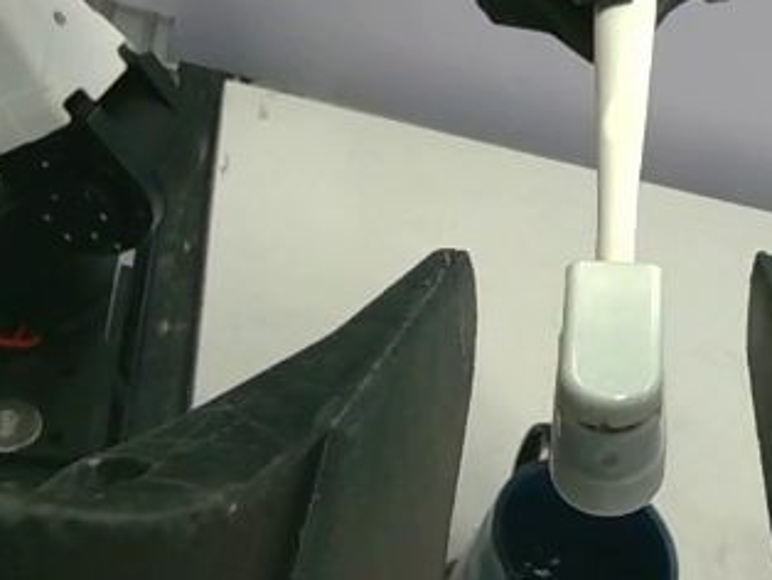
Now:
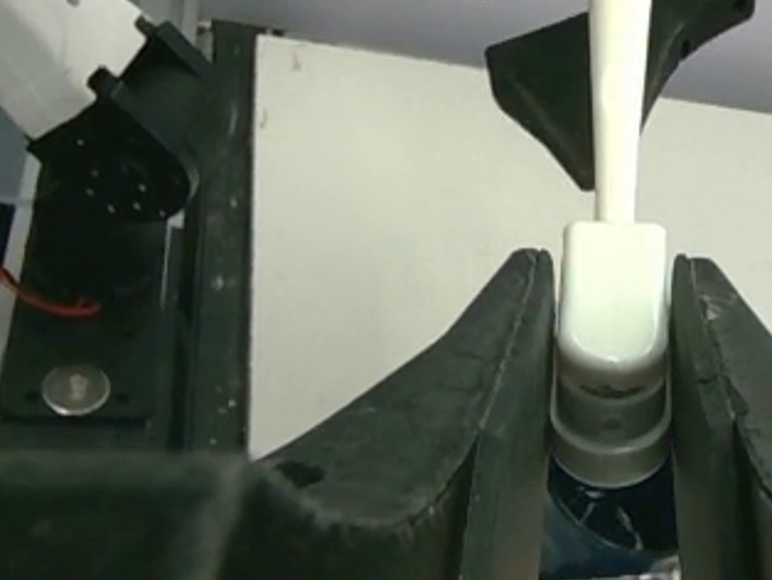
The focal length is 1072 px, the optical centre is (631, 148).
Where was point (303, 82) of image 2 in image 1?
[268, 130]
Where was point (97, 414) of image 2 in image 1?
[22, 452]
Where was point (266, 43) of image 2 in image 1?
[234, 89]
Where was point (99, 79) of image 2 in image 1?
[76, 102]
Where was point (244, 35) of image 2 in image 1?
[211, 80]
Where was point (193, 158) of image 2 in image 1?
[159, 192]
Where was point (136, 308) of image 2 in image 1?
[76, 345]
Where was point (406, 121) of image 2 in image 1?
[369, 179]
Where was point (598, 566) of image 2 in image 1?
out of view
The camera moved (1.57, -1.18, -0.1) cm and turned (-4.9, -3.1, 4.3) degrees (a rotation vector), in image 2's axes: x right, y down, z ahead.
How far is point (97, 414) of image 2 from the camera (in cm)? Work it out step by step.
Same point in image 1: (22, 452)
Lens distortion: small
With the camera's turn undone = (22, 452) rotated by (4.9, 3.1, -4.3) degrees = (128, 388)
Shift in x = 128 − 97 = 31 px
Pixels from centre = 128 − 631 = -503 px
Depth = (focal length × move right − pixels from centre × move ahead) ÷ shift = (1072 × 1.57 − (-503) × (-0.1)) ÷ 31 = (1683.04 − 50.3) ÷ 31 = 1632.74 ÷ 31 = 52.7 cm
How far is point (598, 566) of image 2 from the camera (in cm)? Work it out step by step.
Same point in image 1: out of view, so can't triangulate
Estimated depth ≈ 45.7 cm
